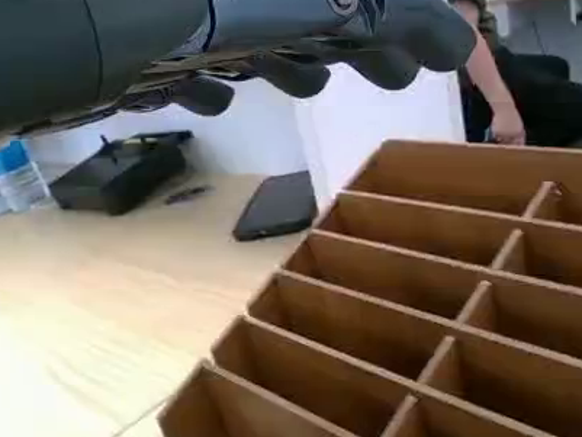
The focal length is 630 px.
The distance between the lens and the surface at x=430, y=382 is 201 millimetres.
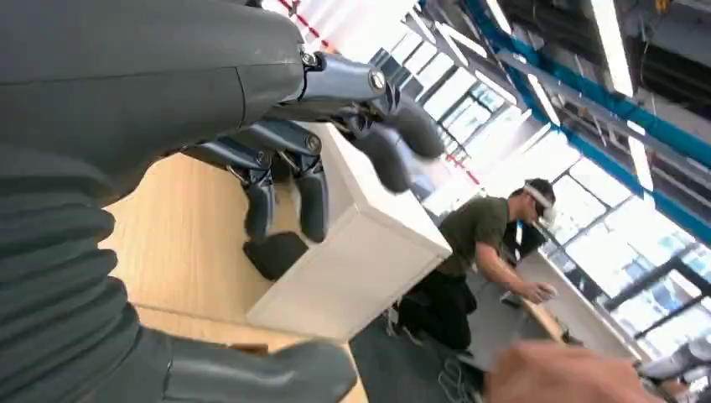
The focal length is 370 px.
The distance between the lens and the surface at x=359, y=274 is 514 millimetres.
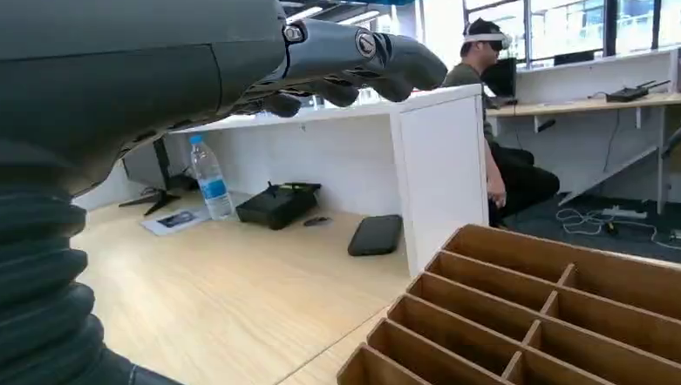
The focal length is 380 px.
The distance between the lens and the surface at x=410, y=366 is 273 millimetres.
